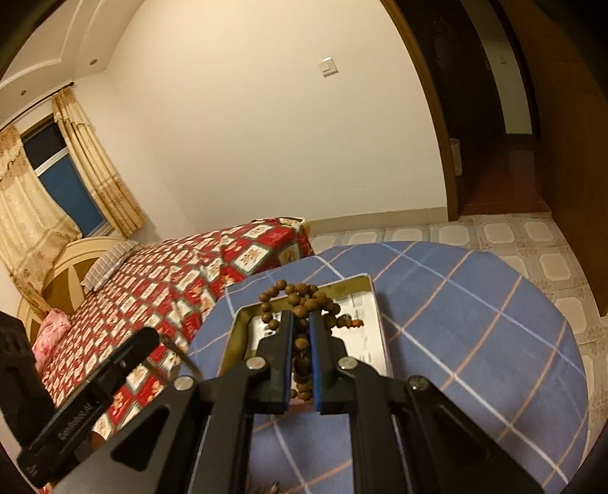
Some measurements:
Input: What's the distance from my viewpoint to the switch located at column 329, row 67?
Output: Approx. 913 mm
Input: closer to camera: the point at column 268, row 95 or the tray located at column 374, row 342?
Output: The tray located at column 374, row 342
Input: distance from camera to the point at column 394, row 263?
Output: Approx. 330 mm
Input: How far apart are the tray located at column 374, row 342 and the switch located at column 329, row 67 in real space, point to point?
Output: Approx. 1302 mm
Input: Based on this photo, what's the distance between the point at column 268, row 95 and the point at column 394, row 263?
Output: Approx. 1336 mm
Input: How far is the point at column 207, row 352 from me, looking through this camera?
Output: Approx. 348 mm
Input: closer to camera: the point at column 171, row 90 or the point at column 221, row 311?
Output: The point at column 221, row 311
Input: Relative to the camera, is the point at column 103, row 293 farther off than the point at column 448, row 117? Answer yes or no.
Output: No
